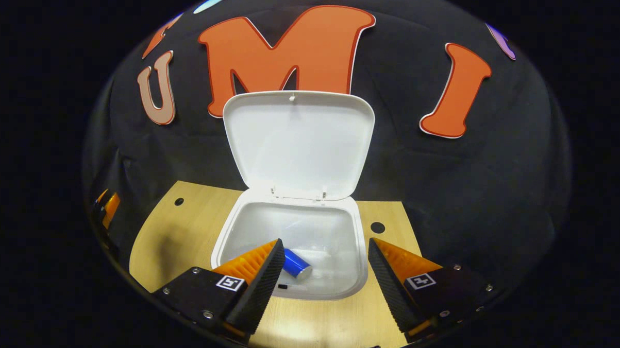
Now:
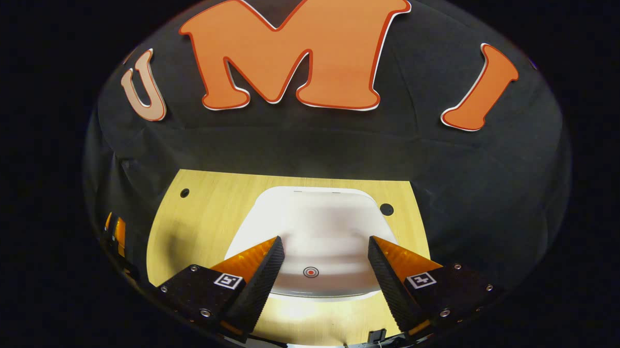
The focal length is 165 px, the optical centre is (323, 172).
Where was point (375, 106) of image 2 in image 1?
hidden
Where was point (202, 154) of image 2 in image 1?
[200, 164]
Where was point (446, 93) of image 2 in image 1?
[420, 99]
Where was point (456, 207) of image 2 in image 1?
[452, 222]
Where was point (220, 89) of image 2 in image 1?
[224, 98]
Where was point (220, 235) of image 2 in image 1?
[206, 243]
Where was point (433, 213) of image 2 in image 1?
[429, 232]
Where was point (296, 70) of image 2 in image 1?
[286, 83]
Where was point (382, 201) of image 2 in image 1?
[373, 220]
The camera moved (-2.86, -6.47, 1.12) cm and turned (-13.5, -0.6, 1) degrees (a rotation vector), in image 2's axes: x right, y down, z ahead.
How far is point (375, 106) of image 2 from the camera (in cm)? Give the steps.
In image 1: hidden, so can't triangulate
Depth by eye ≈ 26.2 cm
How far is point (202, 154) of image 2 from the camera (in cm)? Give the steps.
In image 1: (200, 164)
Lens distortion: too large to triangulate
Depth by eye ≈ 44.5 cm
